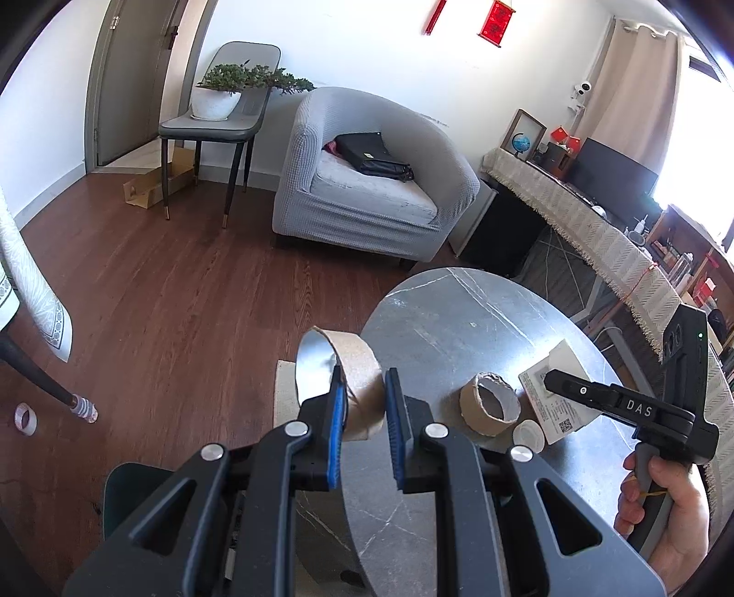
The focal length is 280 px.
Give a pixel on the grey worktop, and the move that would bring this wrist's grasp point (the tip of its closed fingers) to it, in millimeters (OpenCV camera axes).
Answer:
(458, 312), offset (97, -27, 148)

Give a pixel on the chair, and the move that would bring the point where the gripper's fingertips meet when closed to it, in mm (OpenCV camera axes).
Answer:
(215, 124), offset (-584, -741, 693)

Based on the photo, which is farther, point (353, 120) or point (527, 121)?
point (527, 121)

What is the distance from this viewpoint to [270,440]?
2.63 inches

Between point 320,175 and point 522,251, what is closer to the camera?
point 320,175

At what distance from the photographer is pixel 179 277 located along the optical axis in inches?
32.04

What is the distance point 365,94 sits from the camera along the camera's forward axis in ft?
3.544

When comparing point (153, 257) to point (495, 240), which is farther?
point (495, 240)

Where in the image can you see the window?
[688, 151]

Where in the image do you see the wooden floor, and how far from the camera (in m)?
(160,275), 0.784 m

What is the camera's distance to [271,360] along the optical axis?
74.1cm

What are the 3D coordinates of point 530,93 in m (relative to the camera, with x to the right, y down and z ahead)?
(0.972, -1.234, 1.086)

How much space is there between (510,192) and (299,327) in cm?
126.7

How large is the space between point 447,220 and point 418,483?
3.501 feet

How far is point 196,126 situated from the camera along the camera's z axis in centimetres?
77.1

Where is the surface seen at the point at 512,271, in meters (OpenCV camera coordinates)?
(0.955, -0.213, 1.638)

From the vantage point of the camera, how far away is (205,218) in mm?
1077

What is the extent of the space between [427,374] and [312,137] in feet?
2.578

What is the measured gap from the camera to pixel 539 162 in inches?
51.98

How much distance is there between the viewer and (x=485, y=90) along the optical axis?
1.108m

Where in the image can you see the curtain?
(628, 87)

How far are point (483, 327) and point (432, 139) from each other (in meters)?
1.111
